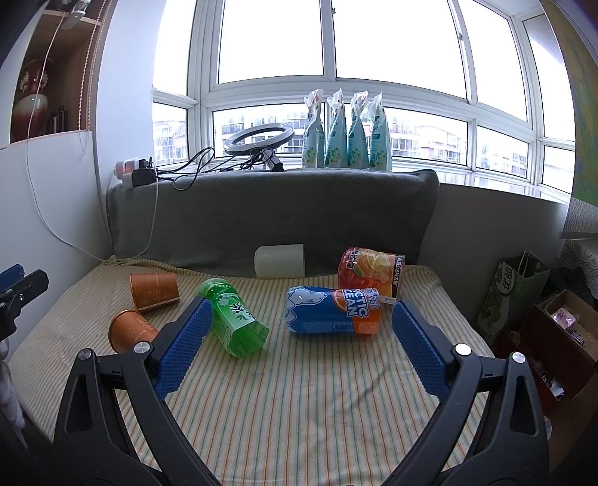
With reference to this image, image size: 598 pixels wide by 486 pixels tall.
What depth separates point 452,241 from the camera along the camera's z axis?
1.506ft

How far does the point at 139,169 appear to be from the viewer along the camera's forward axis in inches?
18.32

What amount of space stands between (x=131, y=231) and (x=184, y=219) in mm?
191

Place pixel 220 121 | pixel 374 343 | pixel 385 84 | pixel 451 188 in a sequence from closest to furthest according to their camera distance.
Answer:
pixel 374 343 → pixel 451 188 → pixel 385 84 → pixel 220 121

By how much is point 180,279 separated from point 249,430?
1.158 ft

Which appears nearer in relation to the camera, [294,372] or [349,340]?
[294,372]

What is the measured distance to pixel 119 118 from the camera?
1.637 ft

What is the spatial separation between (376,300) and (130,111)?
2.922ft

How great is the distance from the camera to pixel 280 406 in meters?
0.19

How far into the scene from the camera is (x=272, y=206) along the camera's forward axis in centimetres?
45.2

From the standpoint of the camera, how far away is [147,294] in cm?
30.7

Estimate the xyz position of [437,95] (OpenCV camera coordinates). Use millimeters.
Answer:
(771, -795, 944)

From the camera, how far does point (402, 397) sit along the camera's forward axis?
0.19 metres

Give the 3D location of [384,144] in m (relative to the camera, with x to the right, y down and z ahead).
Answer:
(0.225, -0.244, 0.553)

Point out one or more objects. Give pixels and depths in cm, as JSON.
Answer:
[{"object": "red cup", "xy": [370, 271], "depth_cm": 31.9}, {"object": "green cup", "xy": [234, 321], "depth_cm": 25.0}]

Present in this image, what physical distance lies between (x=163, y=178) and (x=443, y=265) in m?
0.72

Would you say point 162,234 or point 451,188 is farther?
point 162,234

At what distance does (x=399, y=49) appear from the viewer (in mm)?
895
